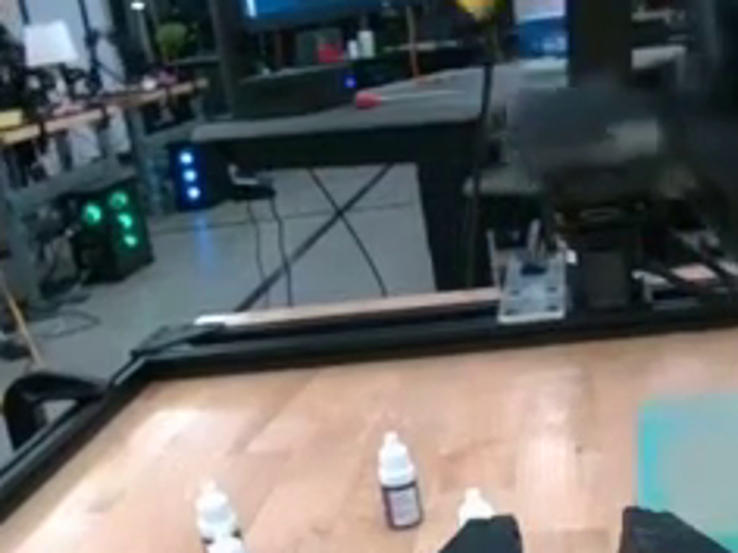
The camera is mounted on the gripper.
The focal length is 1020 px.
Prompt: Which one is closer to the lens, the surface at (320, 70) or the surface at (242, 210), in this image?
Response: the surface at (320, 70)

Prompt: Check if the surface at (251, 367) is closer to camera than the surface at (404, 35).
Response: yes

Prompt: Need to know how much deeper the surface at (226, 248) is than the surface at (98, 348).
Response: about 1.32m

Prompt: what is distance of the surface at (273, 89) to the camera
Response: about 1.35m

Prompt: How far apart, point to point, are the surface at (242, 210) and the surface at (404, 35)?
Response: about 4.09m

